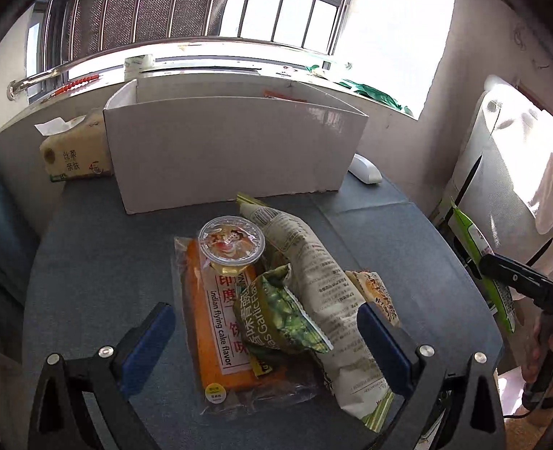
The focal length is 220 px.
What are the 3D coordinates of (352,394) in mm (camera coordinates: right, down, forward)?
(45, 95, 94)

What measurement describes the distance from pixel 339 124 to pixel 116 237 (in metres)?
0.27

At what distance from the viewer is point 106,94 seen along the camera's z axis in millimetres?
250

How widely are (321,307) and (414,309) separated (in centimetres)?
14.2

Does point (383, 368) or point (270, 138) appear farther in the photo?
point (270, 138)

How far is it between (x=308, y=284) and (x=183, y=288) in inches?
3.92

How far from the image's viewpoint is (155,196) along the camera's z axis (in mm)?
205

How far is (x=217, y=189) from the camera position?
0.23 m

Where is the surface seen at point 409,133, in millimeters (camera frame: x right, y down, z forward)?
(437, -306, 591)

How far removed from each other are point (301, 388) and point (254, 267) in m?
0.10

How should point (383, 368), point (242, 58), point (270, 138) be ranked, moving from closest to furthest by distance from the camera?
1. point (383, 368)
2. point (270, 138)
3. point (242, 58)

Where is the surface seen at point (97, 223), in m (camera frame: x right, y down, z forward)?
(-0.196, -0.005, 0.186)

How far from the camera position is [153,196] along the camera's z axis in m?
0.20

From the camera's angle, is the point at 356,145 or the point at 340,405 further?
the point at 356,145

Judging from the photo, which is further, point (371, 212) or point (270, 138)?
point (371, 212)

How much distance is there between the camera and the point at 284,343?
10.3cm

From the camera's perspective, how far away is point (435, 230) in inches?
12.35

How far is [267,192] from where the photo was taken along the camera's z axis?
0.27 meters

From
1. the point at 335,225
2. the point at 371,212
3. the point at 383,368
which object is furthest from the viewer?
the point at 371,212

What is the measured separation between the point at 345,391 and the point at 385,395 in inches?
1.00

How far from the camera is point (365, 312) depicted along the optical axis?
9.7 centimetres

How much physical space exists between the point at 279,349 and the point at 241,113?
0.19 meters

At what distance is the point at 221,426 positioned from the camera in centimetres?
9.4
